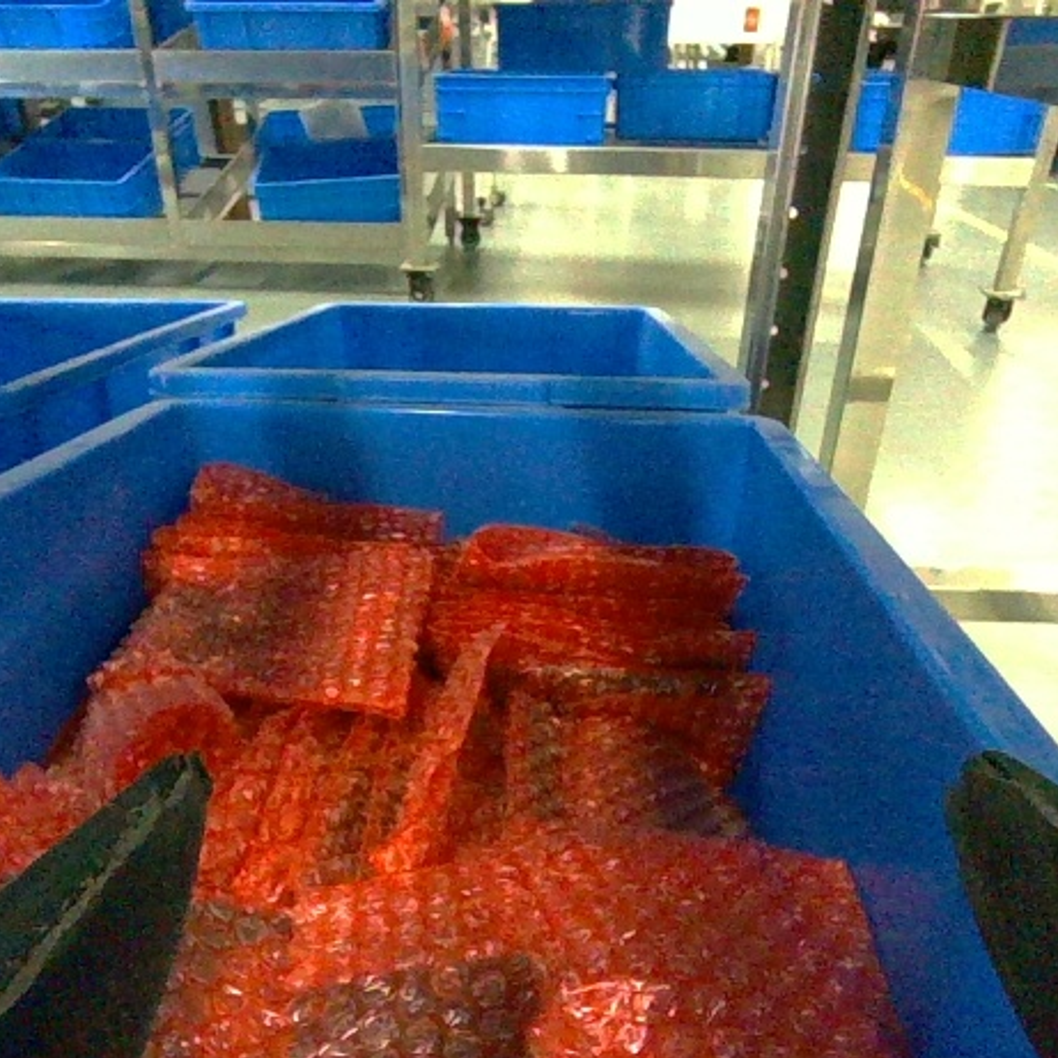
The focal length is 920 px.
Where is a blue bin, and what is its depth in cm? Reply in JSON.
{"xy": [623, 356], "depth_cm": 94.5}
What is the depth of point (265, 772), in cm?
32.3
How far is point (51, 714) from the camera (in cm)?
38.8
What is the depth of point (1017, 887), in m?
0.089
